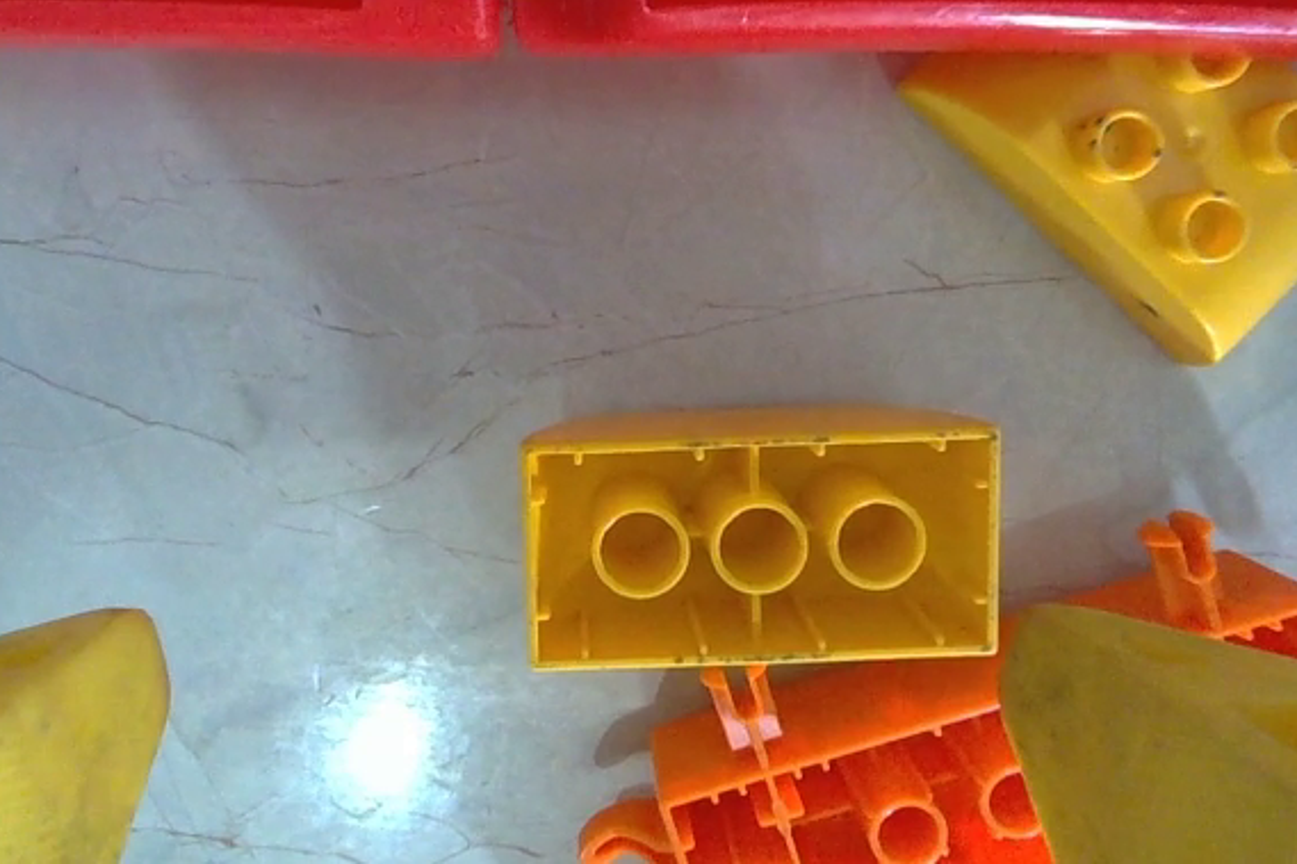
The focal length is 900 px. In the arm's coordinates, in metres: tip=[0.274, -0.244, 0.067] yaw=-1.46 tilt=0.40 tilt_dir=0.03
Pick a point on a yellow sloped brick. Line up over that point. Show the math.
Yellow sloped brick: pixel (1134, 181)
Going straight down, the gripper lands at: (570, 563)
Offset right in the image ~ 0.076 m
Offset up in the image ~ 0.052 m
Image right, in the arm's axes = (cos(yaw), sin(yaw)) = (cos(-1.46), sin(-1.46)) = (0.111, -0.994)
Image up, in the arm's axes = (-sin(yaw), cos(yaw)) = (0.994, 0.111)
Move = offset right * image right + offset up * image up = 0.076 * (0.111, -0.994) + 0.052 * (0.994, 0.111) = (0.060, -0.070) m
Target = tip + move = (0.274, -0.244) + (0.060, -0.070) = (0.334, -0.314) m
Length of the move = sqrt(0.060**2 + (-0.070)**2) = 0.092 m
Lined up already (within 0.02 m)? 0.092 >= 0.02, so no
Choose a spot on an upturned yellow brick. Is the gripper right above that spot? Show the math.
Upturned yellow brick: pixel (762, 543)
Going straight down, the gripper lands at: (570, 563)
Offset right in the image ~ 0.026 m
Offset up in the image ~ 0.002 m
Image right, in the arm's axes = (cos(yaw), sin(yaw)) = (cos(-1.46), sin(-1.46)) = (0.111, -0.994)
Image up, in the arm's axes = (-sin(yaw), cos(yaw)) = (0.994, 0.111)
Move = offset right * image right + offset up * image up = 0.026 * (0.111, -0.994) + 0.002 * (0.994, 0.111) = (0.005, -0.026) m
Target = tip + move = (0.274, -0.244) + (0.005, -0.026) = (0.279, -0.270) m
Length of the move = sqrt(0.005**2 + (-0.026)**2) = 0.026 m
Lined up (within 0.02 m)? 0.026 >= 0.02, so no
